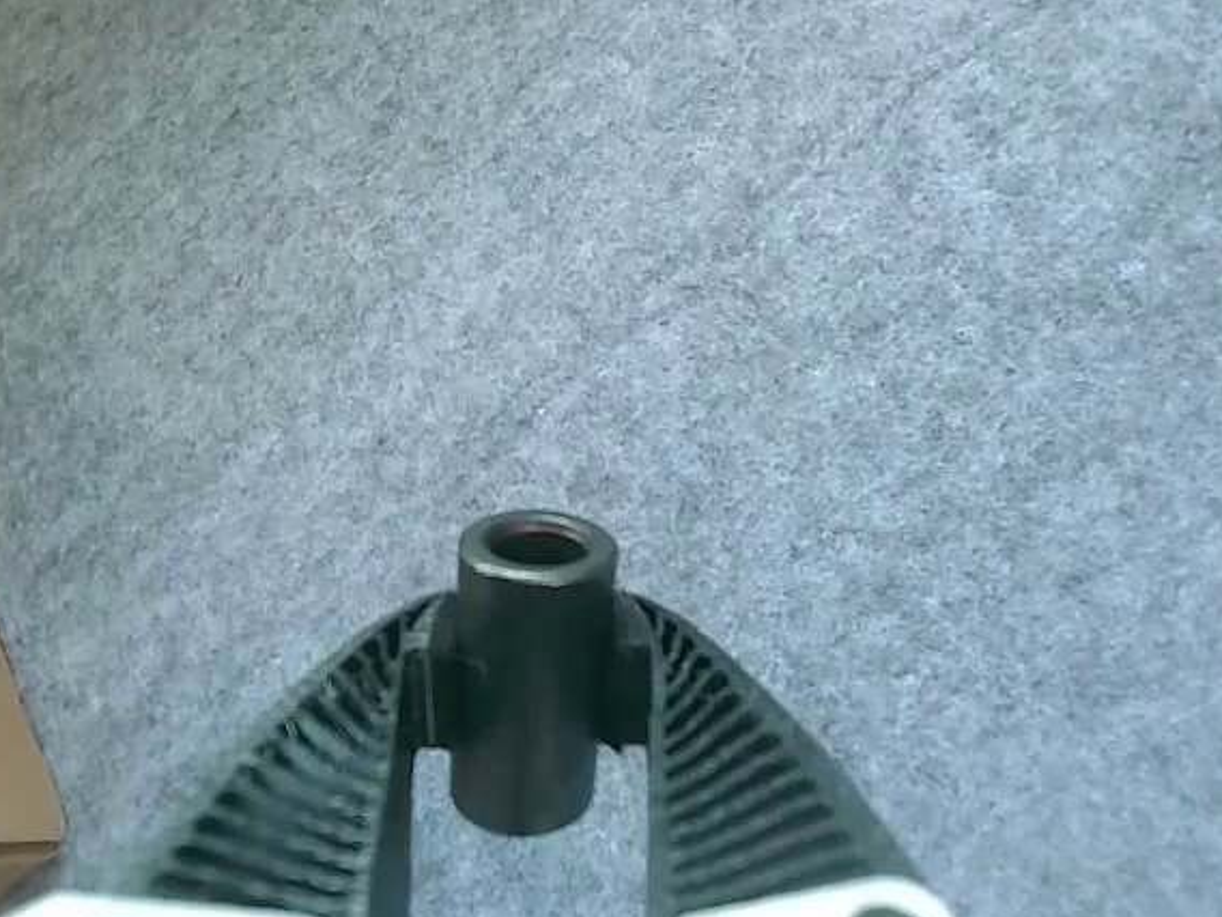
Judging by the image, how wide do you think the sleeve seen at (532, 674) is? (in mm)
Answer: 22 mm
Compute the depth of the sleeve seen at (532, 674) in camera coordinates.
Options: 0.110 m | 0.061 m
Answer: 0.110 m
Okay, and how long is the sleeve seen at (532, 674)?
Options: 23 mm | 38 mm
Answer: 38 mm
